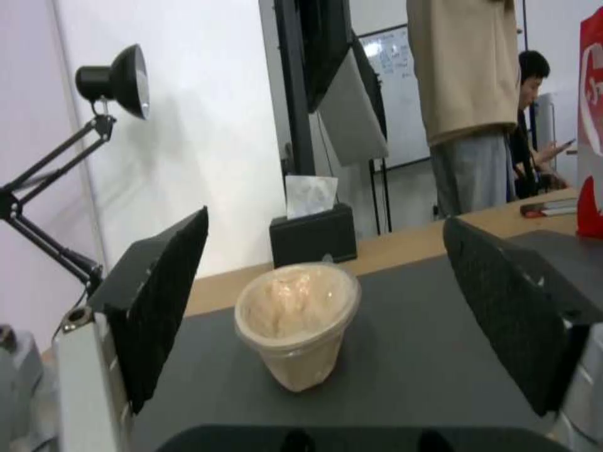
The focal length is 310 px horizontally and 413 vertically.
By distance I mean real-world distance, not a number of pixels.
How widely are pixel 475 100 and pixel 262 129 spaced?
2.883 feet

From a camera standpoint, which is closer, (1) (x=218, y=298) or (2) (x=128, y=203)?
(1) (x=218, y=298)

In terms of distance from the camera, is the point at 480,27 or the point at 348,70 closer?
the point at 480,27

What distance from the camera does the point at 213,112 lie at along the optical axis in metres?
0.844

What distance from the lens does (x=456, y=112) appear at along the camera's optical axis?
1217 millimetres

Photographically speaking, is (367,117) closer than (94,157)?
No

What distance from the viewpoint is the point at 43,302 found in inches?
33.55

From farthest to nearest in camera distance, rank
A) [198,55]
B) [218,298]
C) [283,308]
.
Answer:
1. [198,55]
2. [218,298]
3. [283,308]

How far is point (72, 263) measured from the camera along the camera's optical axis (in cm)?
67.2

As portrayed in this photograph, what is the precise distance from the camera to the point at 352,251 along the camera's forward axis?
2.368ft

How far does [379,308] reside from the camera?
467 mm

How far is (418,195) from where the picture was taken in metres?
3.015

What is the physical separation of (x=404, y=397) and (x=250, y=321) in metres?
0.184

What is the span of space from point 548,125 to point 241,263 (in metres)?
3.649

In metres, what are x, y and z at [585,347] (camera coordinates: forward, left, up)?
(0.071, -0.066, -0.021)

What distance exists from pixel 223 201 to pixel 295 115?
31.7cm

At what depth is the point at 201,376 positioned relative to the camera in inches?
15.46

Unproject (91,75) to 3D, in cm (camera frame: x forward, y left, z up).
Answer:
(65.5, 45.3, 24.4)

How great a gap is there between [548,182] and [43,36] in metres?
2.596

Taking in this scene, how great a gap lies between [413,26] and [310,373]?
4.584 ft

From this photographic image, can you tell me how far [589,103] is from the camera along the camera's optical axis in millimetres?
483

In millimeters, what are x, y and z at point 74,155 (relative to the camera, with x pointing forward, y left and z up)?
(825, 617, 145)

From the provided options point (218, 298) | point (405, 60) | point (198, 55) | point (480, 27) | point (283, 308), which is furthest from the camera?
point (405, 60)
